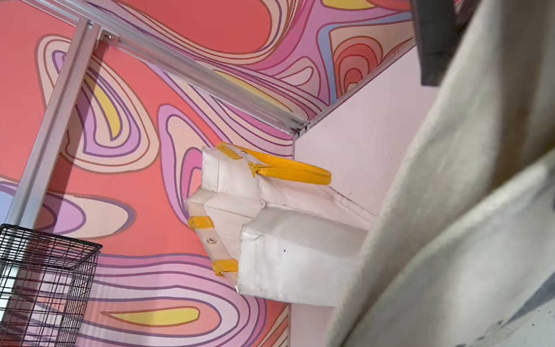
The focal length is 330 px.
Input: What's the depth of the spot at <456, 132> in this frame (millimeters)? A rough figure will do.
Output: approx. 73 millimeters
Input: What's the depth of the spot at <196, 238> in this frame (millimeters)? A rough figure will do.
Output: approx. 667 millimeters
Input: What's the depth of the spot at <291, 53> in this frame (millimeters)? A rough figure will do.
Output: approx. 724 millimeters
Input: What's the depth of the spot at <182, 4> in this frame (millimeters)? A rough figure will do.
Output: approx. 657 millimeters
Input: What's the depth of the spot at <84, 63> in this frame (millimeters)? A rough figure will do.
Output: approx. 642 millimeters
